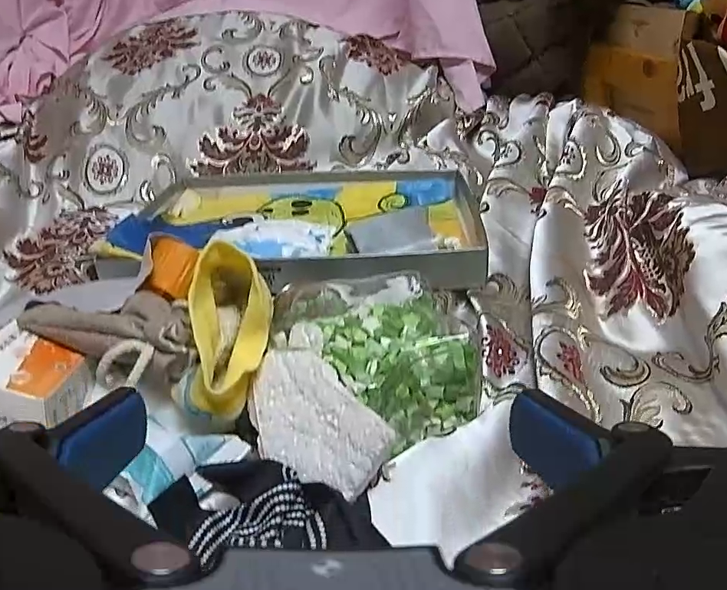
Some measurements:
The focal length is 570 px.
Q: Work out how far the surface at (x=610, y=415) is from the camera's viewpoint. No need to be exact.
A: 33 centimeters
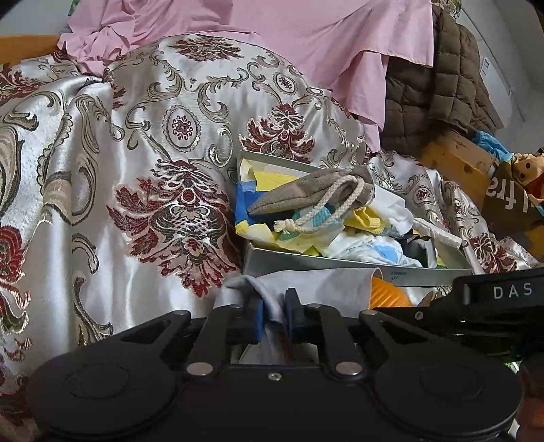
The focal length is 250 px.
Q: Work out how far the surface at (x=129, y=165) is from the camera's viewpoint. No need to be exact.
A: 24 centimeters
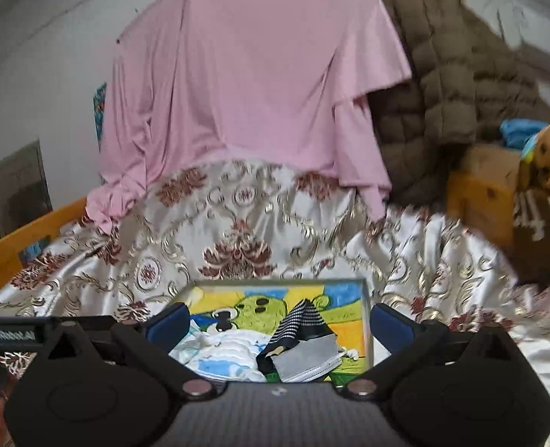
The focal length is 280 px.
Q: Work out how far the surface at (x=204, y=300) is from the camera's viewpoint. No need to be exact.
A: 54 centimeters
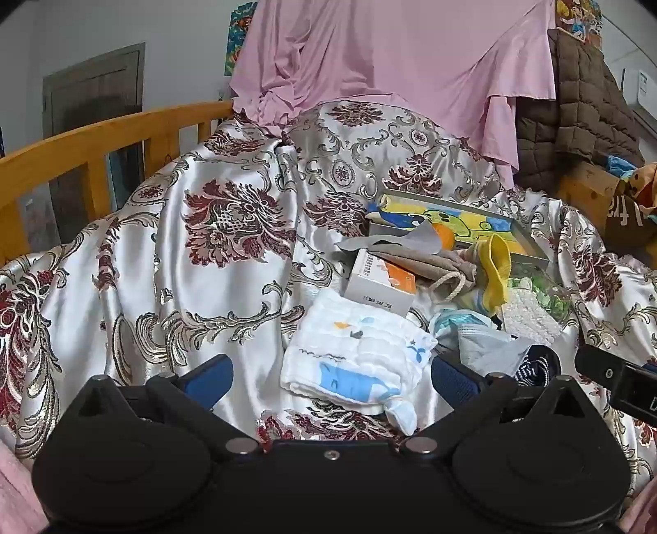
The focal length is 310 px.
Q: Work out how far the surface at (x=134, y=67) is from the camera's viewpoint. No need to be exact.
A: 101 centimeters
